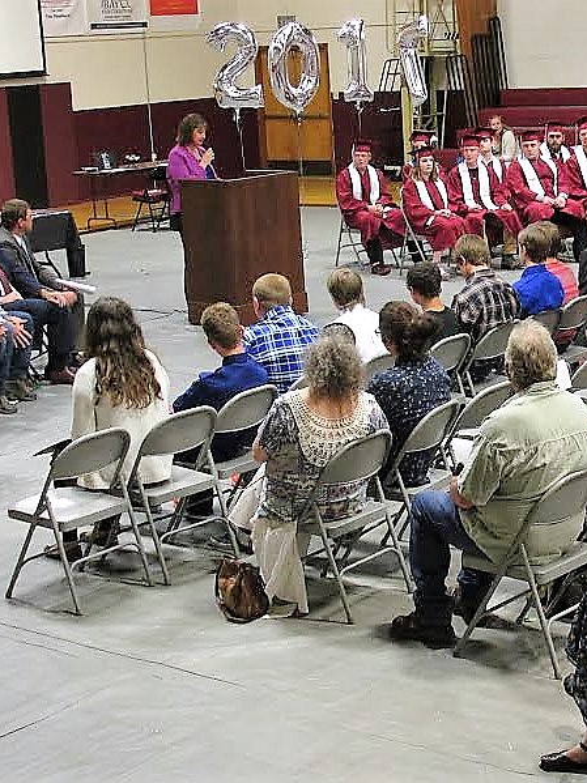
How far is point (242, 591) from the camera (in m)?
5.754
